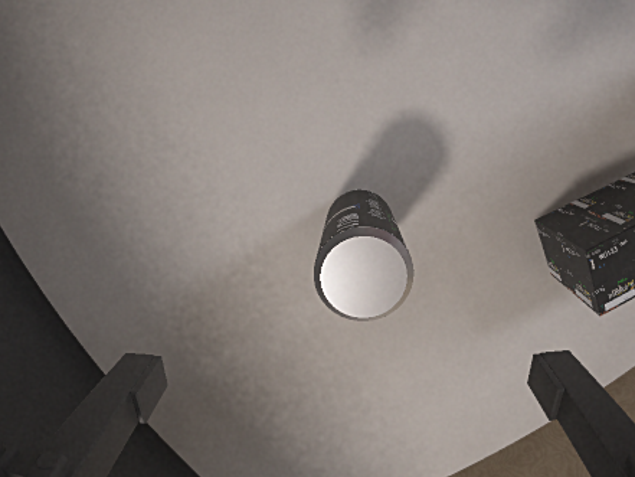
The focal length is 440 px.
- What depth would a depth sensor at the camera report for the box seen at (629,237)?
- roughly 26 cm
- What depth would a depth sensor at the camera report for the can seen at (362,258)?
- roughly 23 cm
- What depth would a depth sensor at the camera report for pixel (367,143)?
- roughly 34 cm
- What depth would a depth sensor at the camera report for pixel (271,104)?
- roughly 33 cm
- How far apart sideways are the gripper tips and the box seen at (629,237), and in what direction?
- 19 cm to the right
